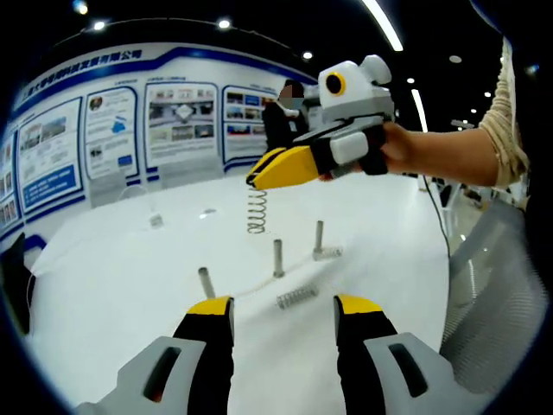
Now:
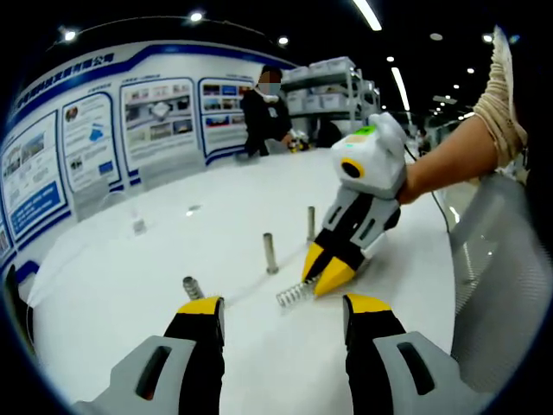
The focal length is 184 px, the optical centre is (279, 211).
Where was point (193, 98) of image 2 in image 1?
[216, 104]
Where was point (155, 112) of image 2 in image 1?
[179, 114]
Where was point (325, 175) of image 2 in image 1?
[339, 194]
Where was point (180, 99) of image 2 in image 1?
[203, 104]
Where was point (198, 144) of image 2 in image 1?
[218, 150]
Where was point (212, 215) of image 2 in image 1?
[227, 220]
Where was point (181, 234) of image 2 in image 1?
[195, 233]
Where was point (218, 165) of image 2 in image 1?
[236, 173]
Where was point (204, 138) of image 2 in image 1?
[224, 145]
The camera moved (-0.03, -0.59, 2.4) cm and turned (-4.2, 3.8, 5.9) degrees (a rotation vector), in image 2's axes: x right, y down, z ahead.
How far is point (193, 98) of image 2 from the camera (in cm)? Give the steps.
Match in image 1: (216, 104)
Lens distortion: too large to triangulate
Estimated depth ≈ 174.7 cm
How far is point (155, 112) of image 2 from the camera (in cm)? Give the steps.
Match in image 1: (179, 114)
Lens distortion: too large to triangulate
Estimated depth ≈ 147.4 cm
